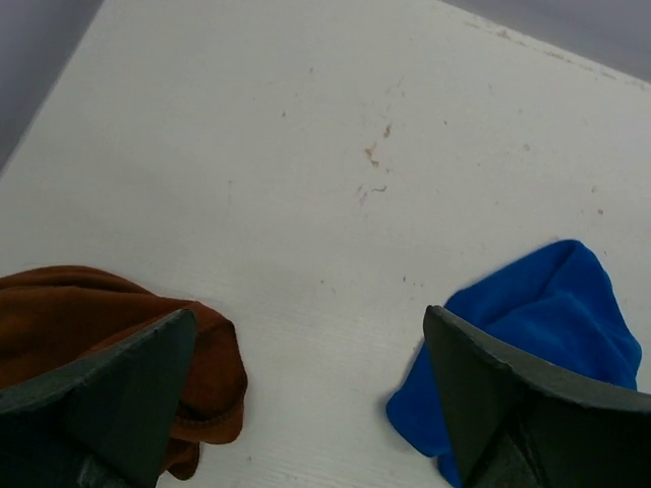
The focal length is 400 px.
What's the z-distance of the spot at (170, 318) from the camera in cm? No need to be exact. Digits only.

13

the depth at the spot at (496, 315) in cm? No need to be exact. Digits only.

37

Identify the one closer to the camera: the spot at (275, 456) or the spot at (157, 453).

spot at (157, 453)

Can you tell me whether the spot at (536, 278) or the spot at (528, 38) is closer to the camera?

spot at (536, 278)

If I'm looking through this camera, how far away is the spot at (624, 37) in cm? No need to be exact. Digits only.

49

